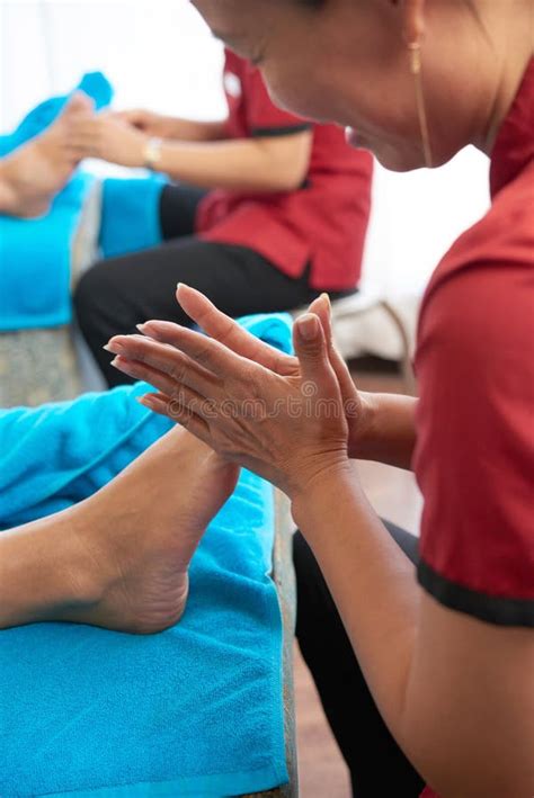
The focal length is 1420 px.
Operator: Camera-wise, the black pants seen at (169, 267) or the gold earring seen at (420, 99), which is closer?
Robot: gold earring
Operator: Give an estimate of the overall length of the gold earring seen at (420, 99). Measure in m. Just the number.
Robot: 0.09
